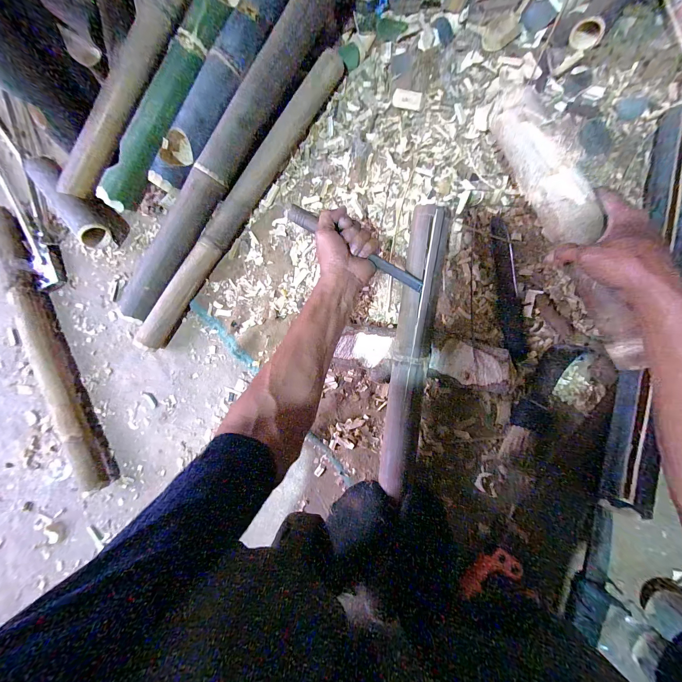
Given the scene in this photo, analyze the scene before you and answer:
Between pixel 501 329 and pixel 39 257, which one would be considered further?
pixel 39 257

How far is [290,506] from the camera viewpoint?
530 millimetres

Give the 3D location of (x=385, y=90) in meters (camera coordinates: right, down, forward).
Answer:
(0.087, -0.493, 0.565)

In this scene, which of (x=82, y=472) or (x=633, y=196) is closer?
(x=633, y=196)

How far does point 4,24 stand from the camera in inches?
17.52

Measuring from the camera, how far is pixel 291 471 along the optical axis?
0.539 metres

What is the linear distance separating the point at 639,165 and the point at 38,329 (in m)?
1.177

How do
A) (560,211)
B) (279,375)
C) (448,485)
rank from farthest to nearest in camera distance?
(448,485), (560,211), (279,375)

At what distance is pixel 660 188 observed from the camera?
0.456 metres

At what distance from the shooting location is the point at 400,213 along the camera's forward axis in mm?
537

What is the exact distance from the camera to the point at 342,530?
45.3 centimetres

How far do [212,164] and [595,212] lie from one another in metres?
0.585

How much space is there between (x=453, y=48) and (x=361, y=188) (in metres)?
0.299

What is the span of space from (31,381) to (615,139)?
1.224 m

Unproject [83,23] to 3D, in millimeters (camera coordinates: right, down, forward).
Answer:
(-569, -702, 634)

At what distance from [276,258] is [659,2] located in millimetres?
810

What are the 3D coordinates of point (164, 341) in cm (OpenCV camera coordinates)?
(-35.6, 0.1, 57.9)

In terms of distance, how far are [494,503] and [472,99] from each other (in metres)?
0.722

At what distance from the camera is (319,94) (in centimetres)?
54.8

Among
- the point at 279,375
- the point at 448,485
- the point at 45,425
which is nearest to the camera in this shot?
the point at 279,375

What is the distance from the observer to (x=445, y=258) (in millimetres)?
526

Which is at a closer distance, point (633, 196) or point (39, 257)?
point (633, 196)

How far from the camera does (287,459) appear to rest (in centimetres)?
31.9
